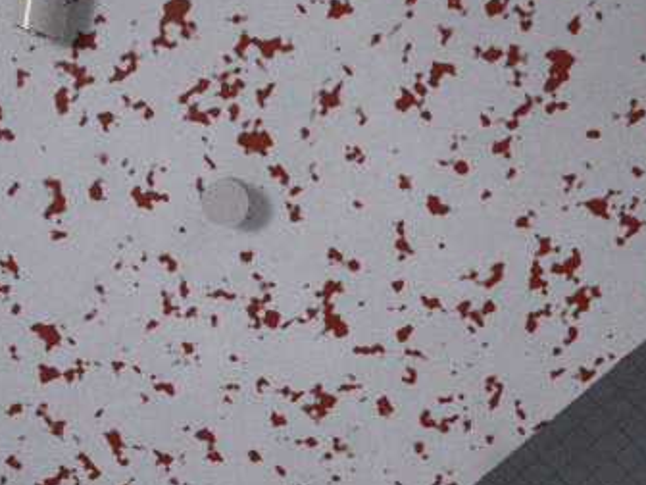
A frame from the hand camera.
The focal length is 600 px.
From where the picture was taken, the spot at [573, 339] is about 26.2 centimetres away.
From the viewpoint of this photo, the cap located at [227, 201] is 23.8 centimetres away.
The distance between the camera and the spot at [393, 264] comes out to 25.6 centimetres.
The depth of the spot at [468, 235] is 25.5 centimetres.
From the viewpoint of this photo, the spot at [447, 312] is 26.0 centimetres away.
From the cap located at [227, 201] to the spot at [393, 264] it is 7.5 centimetres.
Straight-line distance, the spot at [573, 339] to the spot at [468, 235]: 6.7 centimetres.
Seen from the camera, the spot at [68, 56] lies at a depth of 24.4 centimetres.
